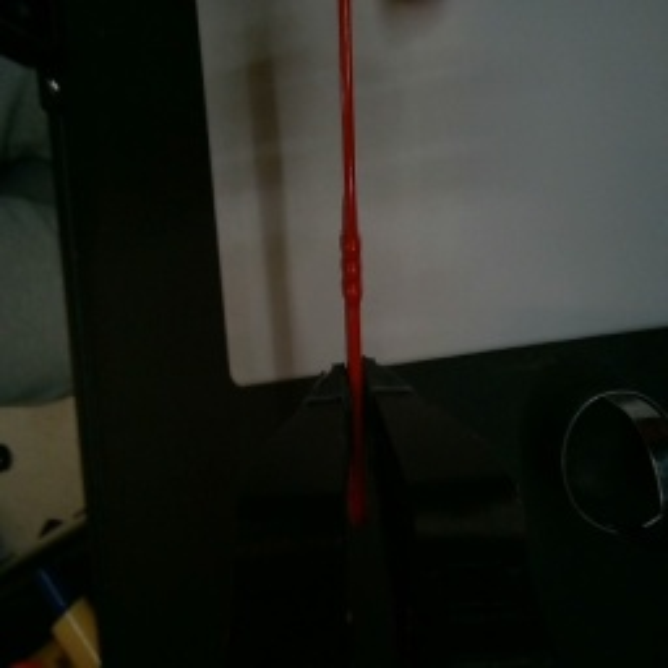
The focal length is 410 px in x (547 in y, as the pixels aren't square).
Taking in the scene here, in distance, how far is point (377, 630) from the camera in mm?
261

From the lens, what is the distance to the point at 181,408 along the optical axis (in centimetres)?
28.1

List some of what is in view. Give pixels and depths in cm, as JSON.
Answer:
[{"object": "board", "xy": [442, 157], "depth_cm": 24.1}]

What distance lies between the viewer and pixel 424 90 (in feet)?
0.796

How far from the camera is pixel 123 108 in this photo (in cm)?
28.3

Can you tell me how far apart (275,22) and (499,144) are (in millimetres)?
150

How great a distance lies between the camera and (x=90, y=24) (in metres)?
0.286

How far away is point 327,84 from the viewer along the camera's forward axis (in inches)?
9.98

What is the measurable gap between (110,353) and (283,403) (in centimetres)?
12.9

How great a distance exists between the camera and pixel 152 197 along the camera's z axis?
280 mm

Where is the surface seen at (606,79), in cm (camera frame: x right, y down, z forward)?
(14.8, -10.3, 22.1)

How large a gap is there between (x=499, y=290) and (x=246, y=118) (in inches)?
6.93

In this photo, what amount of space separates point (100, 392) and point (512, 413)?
0.914ft

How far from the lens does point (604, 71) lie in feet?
0.726

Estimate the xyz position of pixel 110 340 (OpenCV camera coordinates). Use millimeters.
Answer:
(-159, 5, 288)
